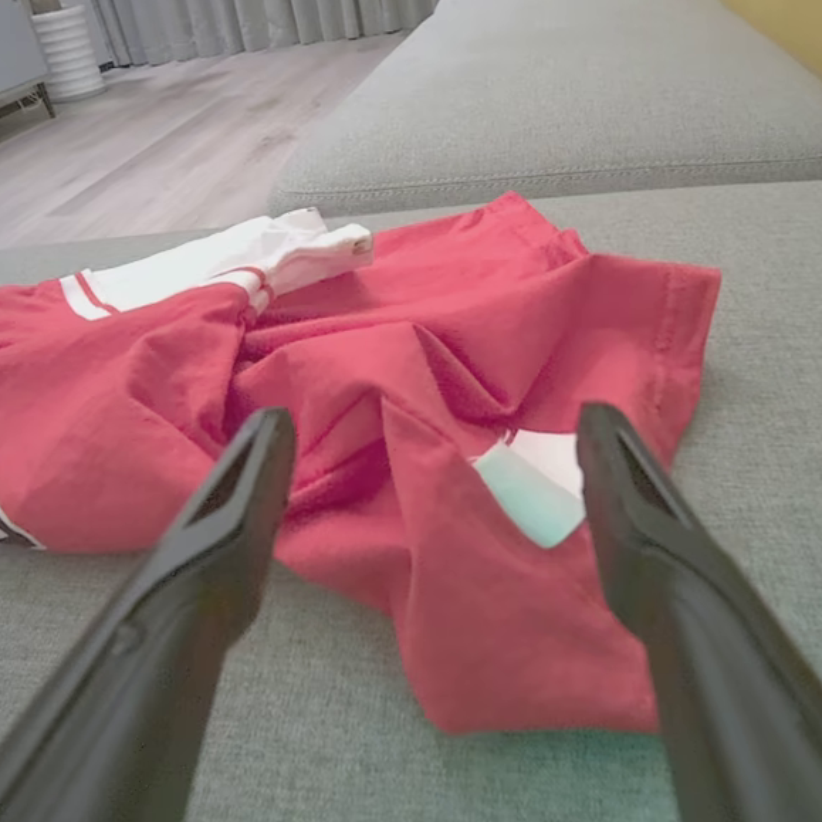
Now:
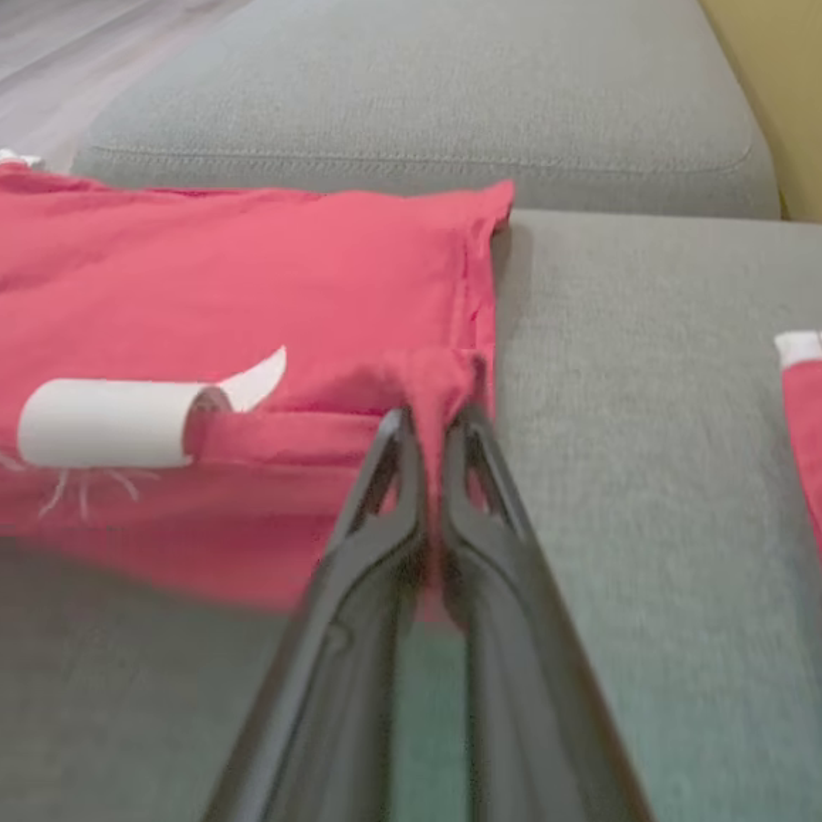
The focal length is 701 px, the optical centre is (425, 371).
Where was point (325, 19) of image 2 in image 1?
[456, 77]
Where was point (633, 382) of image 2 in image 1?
out of view
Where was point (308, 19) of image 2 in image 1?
[440, 78]
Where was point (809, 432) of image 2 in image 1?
out of view
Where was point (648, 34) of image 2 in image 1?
[743, 60]
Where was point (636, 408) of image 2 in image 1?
out of view
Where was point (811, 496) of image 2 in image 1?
out of view
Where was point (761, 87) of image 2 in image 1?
out of view
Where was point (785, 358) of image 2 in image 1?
out of view
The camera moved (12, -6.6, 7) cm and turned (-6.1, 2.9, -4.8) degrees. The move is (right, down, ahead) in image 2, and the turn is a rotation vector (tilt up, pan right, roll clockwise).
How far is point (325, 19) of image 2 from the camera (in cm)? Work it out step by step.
Same point in image 1: (456, 77)
Lens distortion: small
Without the rotation = (456, 77) rotated by (6.1, -2.9, 4.8) degrees = (450, -12)
Shift in x = 450 - 325 = 125 px
Pixels from centre = 450 - 425 = 25 px
Depth = (focal length × move right - pixels from centre × move ahead) / shift = (701 × 12 - 25 × 7) / 125 = (8412 - 175) / 125 = 8237 / 125 = 65.9 cm
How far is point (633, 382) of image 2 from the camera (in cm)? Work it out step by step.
Same point in image 1: out of view, so can't triangulate
Depth ≈ 22.9 cm
